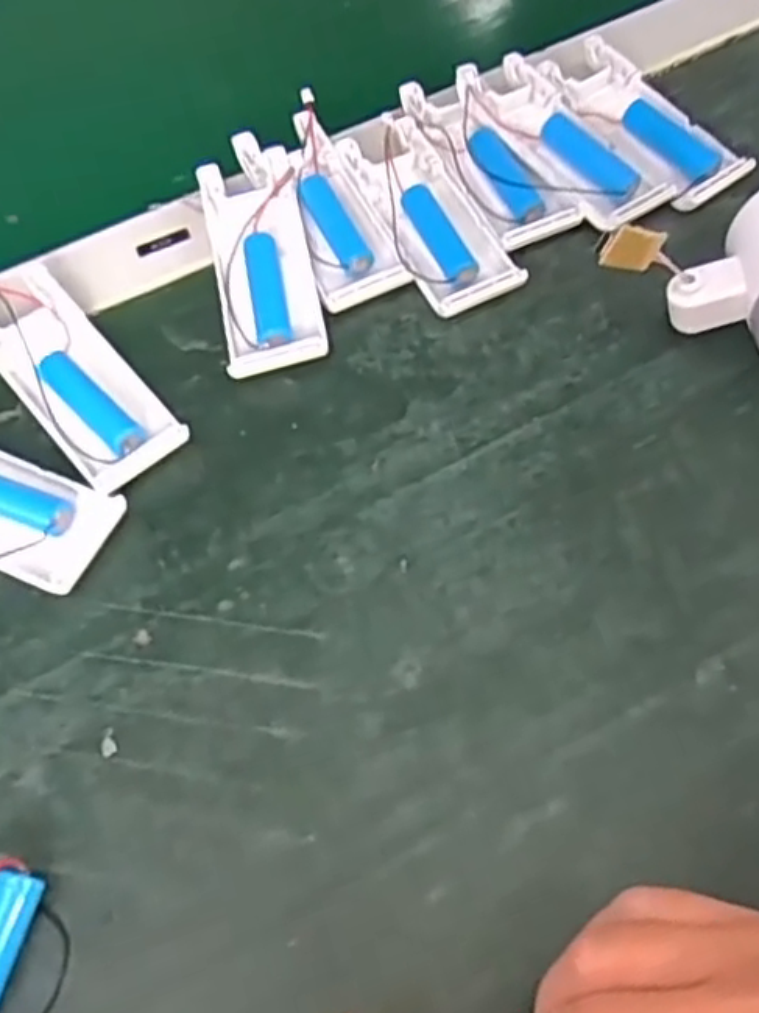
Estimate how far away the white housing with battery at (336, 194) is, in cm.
39.8
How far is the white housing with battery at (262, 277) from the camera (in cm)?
37.8
